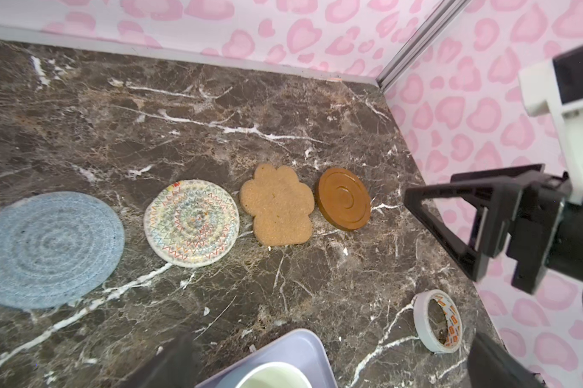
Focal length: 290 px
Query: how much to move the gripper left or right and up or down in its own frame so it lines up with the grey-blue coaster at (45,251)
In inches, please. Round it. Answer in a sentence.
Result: Move the gripper 10 inches left and 3 inches down.
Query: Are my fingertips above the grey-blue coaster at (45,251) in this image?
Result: No.
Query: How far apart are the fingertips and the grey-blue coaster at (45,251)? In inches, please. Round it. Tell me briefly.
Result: 12 inches, roughly.
